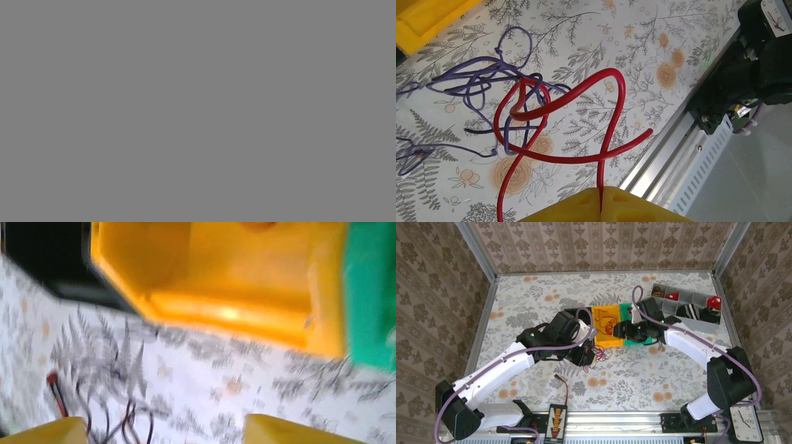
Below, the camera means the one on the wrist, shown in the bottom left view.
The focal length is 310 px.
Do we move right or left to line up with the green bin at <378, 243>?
Right.
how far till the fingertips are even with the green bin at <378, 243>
1.4 cm.
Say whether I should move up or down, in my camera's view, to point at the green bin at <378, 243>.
Up.
